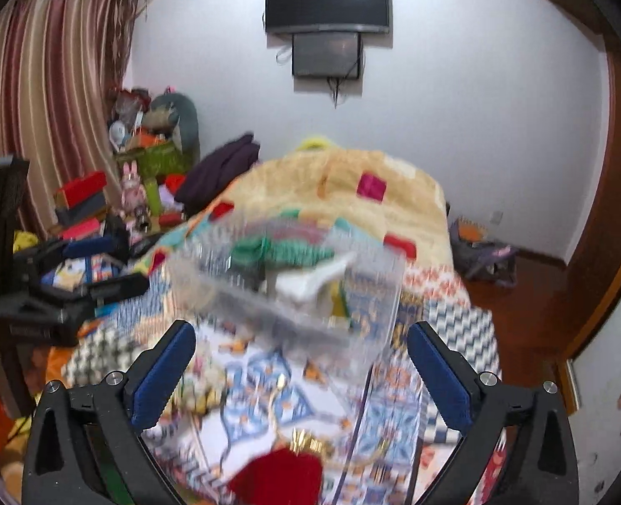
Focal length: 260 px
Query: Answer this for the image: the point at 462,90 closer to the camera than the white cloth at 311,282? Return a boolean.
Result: False
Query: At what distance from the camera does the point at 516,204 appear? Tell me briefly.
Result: About 132.0 cm.
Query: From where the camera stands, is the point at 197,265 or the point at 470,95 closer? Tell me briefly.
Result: The point at 197,265, by the look of it.
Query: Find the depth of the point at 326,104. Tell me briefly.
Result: It's about 136.9 cm away.
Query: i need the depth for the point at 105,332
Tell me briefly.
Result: Approximately 24.5 cm.
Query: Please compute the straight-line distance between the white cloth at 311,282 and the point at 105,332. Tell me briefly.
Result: Estimated: 27.9 cm.
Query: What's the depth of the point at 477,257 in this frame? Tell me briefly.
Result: Its depth is about 119.9 cm.
